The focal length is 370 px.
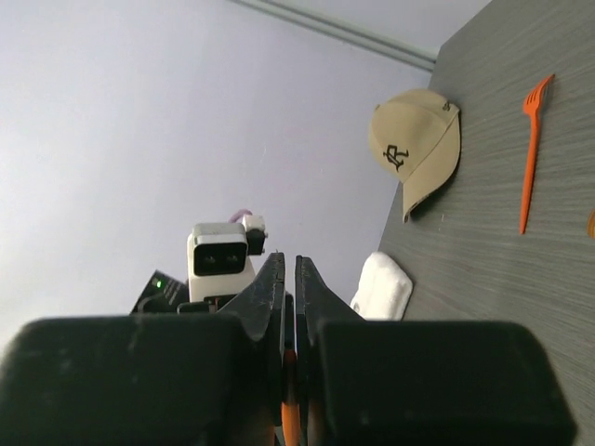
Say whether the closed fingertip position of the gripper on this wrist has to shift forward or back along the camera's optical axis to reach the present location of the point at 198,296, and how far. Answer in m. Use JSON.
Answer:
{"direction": "forward", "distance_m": 0.157}

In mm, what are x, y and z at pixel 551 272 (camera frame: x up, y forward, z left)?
(-43, 309, -217)

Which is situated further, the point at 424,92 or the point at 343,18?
the point at 343,18

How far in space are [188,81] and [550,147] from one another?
0.695 metres

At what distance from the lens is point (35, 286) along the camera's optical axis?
79.3 centimetres

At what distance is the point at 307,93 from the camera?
0.810m

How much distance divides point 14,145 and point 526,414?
986 millimetres

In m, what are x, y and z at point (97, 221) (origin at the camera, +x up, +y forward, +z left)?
(0.002, 0.794, 0.443)

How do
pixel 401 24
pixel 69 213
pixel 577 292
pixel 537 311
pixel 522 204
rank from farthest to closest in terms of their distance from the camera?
1. pixel 69 213
2. pixel 401 24
3. pixel 522 204
4. pixel 537 311
5. pixel 577 292

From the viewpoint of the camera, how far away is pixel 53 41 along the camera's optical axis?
30.01 inches

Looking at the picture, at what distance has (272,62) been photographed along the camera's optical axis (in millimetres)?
799

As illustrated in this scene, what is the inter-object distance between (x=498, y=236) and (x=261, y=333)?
0.393 meters

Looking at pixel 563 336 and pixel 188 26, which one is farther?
pixel 188 26

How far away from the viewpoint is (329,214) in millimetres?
830

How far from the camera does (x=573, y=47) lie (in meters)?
0.366

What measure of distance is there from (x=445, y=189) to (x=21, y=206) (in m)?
0.854

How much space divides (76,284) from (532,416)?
93.2 centimetres

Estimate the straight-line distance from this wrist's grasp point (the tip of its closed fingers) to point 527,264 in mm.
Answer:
290

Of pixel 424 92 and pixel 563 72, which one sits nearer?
pixel 563 72

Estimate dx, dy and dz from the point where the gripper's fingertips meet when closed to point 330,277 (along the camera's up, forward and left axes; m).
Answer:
(-0.109, 0.692, -0.076)

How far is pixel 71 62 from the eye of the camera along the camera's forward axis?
0.768 meters

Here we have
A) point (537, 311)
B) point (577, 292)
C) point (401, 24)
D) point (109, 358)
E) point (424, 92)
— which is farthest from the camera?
point (401, 24)

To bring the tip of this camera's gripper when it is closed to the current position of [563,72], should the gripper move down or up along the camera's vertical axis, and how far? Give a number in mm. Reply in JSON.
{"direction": "up", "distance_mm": 172}

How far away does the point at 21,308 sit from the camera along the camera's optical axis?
793 millimetres

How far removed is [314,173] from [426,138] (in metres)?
0.293

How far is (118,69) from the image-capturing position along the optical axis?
776 mm

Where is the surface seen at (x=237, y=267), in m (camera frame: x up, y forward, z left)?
(-0.038, 0.307, 0.052)
